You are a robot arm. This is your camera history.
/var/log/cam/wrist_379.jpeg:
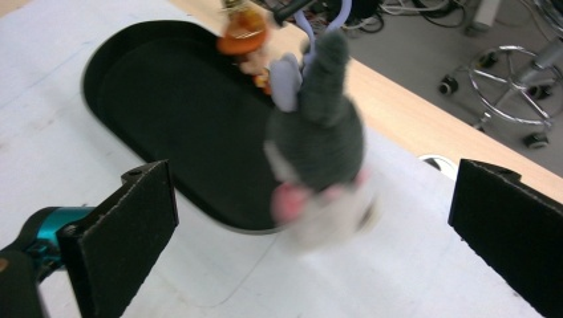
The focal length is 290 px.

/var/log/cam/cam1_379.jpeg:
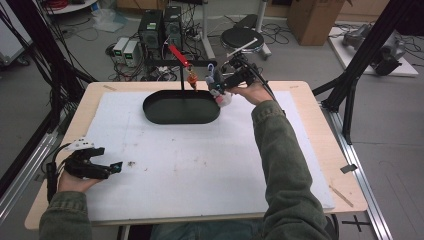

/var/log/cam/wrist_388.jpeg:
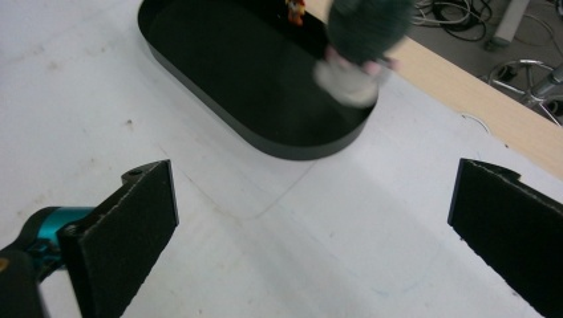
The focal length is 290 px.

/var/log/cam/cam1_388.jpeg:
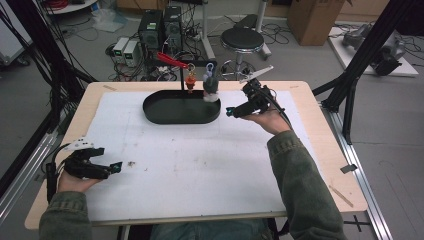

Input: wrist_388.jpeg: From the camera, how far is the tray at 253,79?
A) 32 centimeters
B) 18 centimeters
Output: A
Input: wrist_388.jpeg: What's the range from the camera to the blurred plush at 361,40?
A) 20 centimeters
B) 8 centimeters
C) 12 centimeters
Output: A
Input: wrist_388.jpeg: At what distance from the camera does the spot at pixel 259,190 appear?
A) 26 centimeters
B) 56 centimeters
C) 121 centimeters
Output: A
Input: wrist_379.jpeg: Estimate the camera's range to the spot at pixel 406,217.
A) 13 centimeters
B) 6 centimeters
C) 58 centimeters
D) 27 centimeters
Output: D
